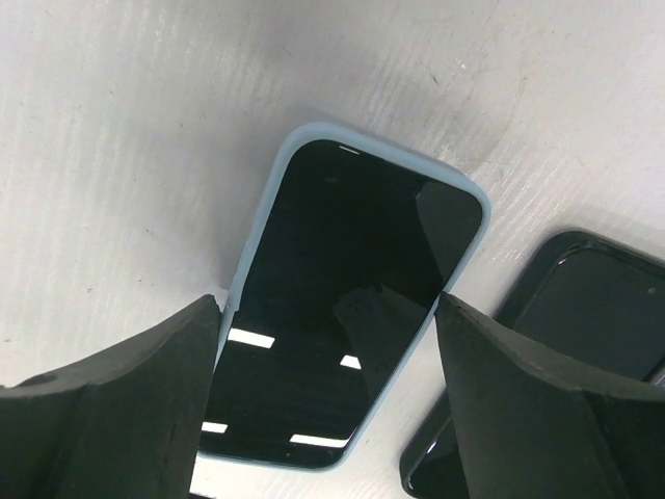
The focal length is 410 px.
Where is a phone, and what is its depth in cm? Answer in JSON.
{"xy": [338, 285], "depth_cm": 14.7}
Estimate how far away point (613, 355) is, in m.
0.171
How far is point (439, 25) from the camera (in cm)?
12.2
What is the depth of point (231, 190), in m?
0.141
